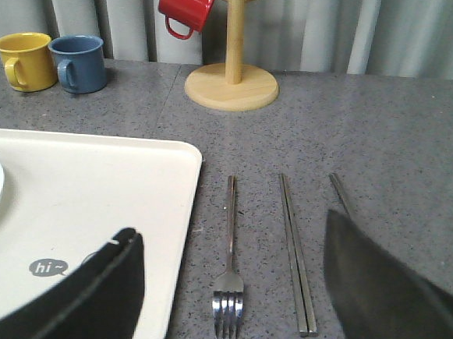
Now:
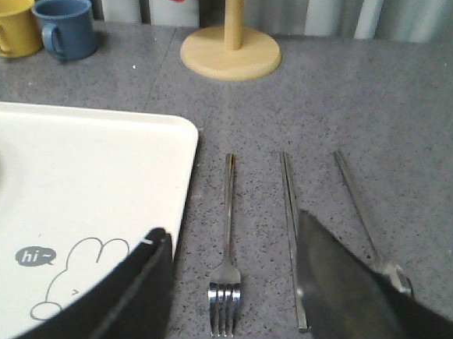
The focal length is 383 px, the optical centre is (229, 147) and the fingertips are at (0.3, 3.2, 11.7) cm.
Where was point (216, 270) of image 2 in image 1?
[220, 280]
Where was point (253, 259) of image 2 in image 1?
[255, 270]
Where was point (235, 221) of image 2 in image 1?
[238, 236]
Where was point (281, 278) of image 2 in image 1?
[282, 287]
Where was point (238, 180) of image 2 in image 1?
[240, 199]
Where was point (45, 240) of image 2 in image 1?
[58, 253]
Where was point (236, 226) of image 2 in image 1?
[238, 240]
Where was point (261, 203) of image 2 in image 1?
[262, 219]
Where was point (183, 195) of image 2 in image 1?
[188, 213]
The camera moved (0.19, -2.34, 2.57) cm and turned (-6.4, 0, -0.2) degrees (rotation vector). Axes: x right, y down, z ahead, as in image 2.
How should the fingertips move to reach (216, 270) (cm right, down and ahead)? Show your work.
Same point in image 1: (220, 280)
Lens distortion: small
Without the rotation = (220, 280) rotated by (6.4, 0, 0.2) degrees = (220, 234)
Shift in y = 234 - 270 = -36 px
Pixels from centre = 234 - 147 = 87 px
Depth = (focal length * move down - pixels from centre * move ahead) / shift = (383 * (-2.34) - 87 * 2.57) / (-36) = (-896.22 - 223.59) / (-36) = -1119.81 / (-36) = 31.1 cm
Right of the camera = (x - centre x) * depth / focal length = (216 - 229) * 31.1 / 383 = -1.1 cm
Down from the camera = (y - centre y) * depth / focal length = (270 - 147) * 31.1 / 383 = 10.0 cm
Offset = (right, down, depth) - fingertips = (-1.1, 10.0, 31.1) - (0.3, 3.2, 11.7) = (-1.4, 6.8, 19.4) cm
Between the fingers? no
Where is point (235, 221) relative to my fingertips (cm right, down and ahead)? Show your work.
Same point in image 1: (238, 236)
Lens distortion: small
Without the rotation = (238, 236) rotated by (6.4, 0, 0.2) degrees = (238, 192)
Shift in y = 192 - 221 = -29 px
Pixels from centre = 192 - 147 = 45 px
Depth = (focal length * move down - pixels from centre * move ahead) / shift = (383 * (-2.34) - 45 * 2.57) / (-29) = (-896.22 - 115.65) / (-29) = -1011.87 / (-29) = 34.9 cm
Right of the camera = (x - centre x) * depth / focal length = (235 - 229) * 34.9 / 383 = 0.5 cm
Down from the camera = (y - centre y) * depth / focal length = (221 - 147) * 34.9 / 383 = 6.7 cm
Offset = (right, down, depth) - fingertips = (0.5, 6.7, 34.9) - (0.3, 3.2, 11.7) = (0.2, 3.5, 23.2) cm
Between the fingers? no
